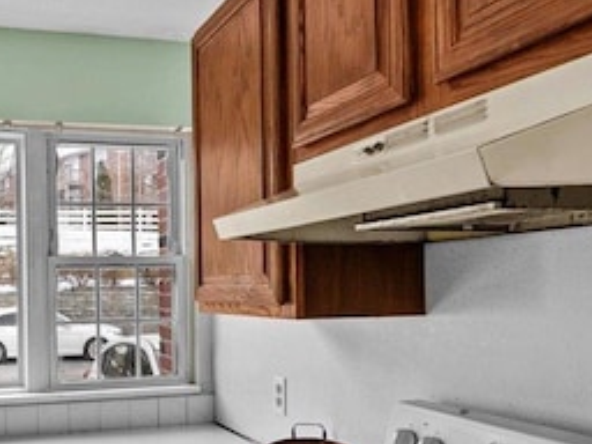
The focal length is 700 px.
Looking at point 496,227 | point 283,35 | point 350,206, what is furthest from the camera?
point 283,35

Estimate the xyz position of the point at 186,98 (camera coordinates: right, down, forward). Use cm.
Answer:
(-42, -46, 267)

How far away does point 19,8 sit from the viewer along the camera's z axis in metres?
2.21

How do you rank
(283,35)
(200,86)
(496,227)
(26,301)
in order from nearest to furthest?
1. (496,227)
2. (283,35)
3. (200,86)
4. (26,301)

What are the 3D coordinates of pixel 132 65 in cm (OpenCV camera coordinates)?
(-60, -57, 257)

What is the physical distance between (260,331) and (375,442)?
669 millimetres

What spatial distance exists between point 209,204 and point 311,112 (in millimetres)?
552

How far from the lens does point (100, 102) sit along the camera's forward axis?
98.7 inches

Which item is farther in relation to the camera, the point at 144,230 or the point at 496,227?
the point at 144,230

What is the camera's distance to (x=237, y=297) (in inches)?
70.1

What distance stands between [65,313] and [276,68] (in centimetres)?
134

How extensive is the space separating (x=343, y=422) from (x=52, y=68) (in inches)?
61.5

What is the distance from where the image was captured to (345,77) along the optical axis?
1.38 m

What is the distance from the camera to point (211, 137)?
193 centimetres

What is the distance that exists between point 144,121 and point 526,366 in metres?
1.65

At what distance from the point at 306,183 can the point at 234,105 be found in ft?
1.46

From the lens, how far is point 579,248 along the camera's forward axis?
133 cm

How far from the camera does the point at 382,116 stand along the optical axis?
50.4 inches

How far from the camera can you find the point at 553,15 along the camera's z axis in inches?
37.7

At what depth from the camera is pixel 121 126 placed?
2534 mm

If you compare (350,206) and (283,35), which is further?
(283,35)

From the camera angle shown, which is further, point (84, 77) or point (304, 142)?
point (84, 77)

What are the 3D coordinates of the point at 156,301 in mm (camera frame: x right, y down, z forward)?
(-545, 310, 2673)
